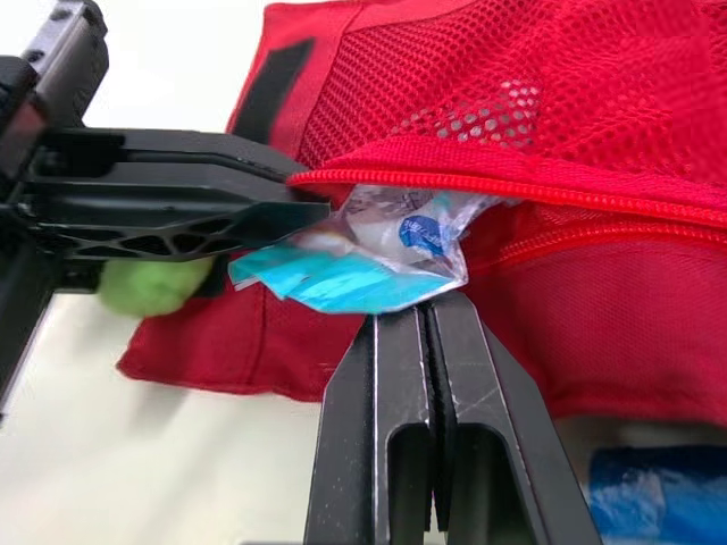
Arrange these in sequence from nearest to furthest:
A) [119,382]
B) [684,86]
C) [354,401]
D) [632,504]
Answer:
[354,401] → [632,504] → [684,86] → [119,382]

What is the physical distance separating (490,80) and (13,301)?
13.4 cm

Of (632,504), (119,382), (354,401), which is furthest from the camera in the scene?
(119,382)

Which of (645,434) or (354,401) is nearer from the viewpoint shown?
(354,401)

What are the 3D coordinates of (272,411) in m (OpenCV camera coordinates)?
(-0.026, 0.039, 0.124)

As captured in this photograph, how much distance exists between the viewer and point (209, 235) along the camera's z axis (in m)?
0.11

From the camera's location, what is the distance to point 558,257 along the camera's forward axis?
0.10 meters

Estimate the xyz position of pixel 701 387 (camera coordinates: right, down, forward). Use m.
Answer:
(0.062, 0.021, 0.081)

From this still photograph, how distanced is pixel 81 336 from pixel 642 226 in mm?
175

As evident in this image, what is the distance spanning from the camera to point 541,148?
4.28 inches

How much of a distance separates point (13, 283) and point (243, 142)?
6.4cm

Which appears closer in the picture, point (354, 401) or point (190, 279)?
point (354, 401)

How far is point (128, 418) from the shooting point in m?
0.14

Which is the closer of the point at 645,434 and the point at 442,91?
the point at 645,434

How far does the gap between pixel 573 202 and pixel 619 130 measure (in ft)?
0.10

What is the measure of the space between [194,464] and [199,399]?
0.73 inches

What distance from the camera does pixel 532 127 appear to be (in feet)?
0.37

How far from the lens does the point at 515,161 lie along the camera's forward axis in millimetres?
95

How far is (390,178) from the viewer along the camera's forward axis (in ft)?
0.31

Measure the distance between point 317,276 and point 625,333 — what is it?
6.5cm

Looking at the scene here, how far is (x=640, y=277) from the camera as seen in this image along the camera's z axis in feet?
0.29

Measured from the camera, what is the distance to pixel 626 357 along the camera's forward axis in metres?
0.09

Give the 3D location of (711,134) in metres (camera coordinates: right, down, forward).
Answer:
(0.085, -0.034, 0.108)
